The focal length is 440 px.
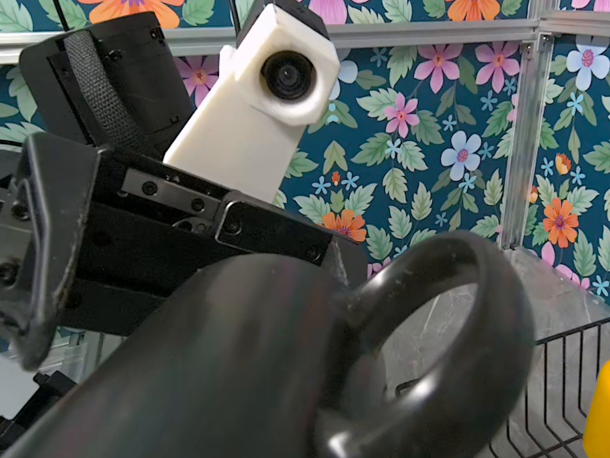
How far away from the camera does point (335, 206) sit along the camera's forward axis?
77.8 centimetres

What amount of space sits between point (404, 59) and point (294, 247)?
0.59 metres

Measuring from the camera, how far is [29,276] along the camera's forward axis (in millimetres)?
168

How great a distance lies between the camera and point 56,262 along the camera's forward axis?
5.10 inches

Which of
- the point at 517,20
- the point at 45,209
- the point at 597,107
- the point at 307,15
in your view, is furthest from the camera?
the point at 517,20

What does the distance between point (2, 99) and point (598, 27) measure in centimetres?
80.8

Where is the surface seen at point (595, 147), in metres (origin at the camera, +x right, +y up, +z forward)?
(0.483, 0.127, 0.664)

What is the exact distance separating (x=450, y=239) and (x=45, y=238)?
11.1 centimetres

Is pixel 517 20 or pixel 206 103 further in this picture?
pixel 517 20

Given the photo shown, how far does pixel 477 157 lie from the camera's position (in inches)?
32.12

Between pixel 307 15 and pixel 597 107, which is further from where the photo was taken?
pixel 597 107

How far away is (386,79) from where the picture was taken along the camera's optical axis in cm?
71.8

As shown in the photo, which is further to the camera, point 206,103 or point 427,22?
point 427,22

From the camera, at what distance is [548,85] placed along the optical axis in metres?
0.74

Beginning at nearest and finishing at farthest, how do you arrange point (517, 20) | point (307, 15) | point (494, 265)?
1. point (494, 265)
2. point (307, 15)
3. point (517, 20)

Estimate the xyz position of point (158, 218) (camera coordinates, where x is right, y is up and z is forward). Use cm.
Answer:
(-6.1, 0.4, 20.5)

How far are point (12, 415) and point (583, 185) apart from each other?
31.67 inches

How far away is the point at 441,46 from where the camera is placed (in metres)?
0.72

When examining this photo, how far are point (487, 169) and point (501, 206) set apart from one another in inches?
3.72

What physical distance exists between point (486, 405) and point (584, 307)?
74.3 centimetres

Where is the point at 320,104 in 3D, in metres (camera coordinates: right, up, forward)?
(0.008, 0.047, 0.183)

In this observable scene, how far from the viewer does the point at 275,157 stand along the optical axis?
20.7cm

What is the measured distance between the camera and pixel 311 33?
176 millimetres
